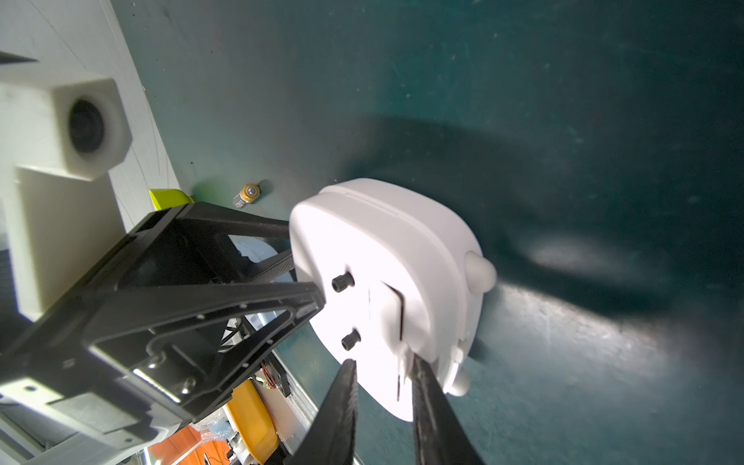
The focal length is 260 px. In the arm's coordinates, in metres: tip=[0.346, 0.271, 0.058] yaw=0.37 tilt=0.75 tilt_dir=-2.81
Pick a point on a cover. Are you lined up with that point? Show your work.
Cover: pixel (386, 314)
Spot straight below the gripper: (401, 353)
Gap right in the picture: about -0.007 m
Gap up in the picture: about 0.015 m
Picture right, in the arm's axes = (cos(yaw), sin(yaw)) = (cos(0.37), sin(0.37)) = (0.932, 0.362)
Picture up, in the arm's axes = (-sin(yaw), cos(yaw)) = (-0.362, 0.932)
Move = gap right * picture right + gap up * picture up = -0.007 * (0.932, 0.362) + 0.015 * (-0.362, 0.932) = (-0.012, 0.011) m
New position = tip + move = (0.346, 0.271) + (-0.012, 0.011) = (0.334, 0.282) m
Length of the move = sqrt((-0.012)^2 + 0.011^2) = 0.016 m
Lined up (within 0.02 m)? 0.016 < 0.02, so yes
